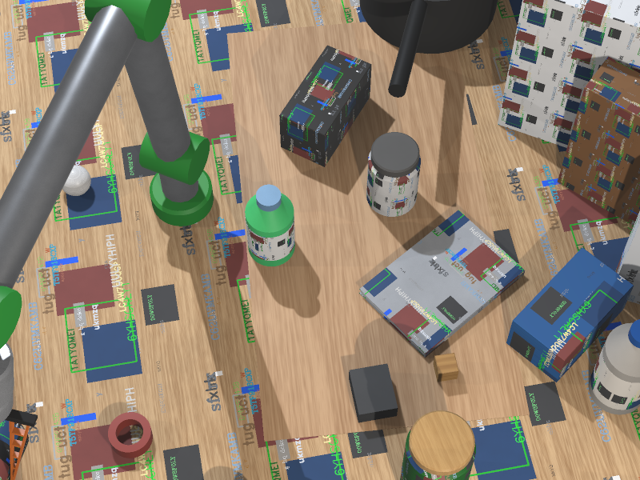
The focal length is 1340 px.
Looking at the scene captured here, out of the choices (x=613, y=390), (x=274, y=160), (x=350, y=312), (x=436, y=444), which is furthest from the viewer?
(x=274, y=160)

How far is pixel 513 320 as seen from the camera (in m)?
1.577

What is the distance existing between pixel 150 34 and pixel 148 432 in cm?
48.1

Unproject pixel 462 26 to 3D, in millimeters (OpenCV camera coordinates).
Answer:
(193, -288, 1811)

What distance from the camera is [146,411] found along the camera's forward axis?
5.207 ft

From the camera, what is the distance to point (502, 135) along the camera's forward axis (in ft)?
5.851

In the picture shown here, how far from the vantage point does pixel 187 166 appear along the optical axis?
1601mm

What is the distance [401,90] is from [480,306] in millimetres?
283

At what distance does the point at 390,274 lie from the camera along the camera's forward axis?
1666mm

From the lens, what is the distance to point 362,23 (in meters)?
1.877

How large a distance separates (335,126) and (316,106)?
1.43 inches

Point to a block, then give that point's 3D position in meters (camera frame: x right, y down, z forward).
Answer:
(446,367), at (0.149, 0.151, 1.589)

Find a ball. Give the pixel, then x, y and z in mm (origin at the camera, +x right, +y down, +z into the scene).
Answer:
(78, 182), at (-308, -74, 1705)

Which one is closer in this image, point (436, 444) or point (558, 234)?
point (436, 444)

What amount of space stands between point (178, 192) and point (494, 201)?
16.05 inches

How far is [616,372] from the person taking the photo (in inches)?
59.12

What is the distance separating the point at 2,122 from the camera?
1793 mm

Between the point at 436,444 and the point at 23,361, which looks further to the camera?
the point at 23,361

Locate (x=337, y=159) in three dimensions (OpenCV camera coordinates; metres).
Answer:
(0.023, -0.106, 1.764)
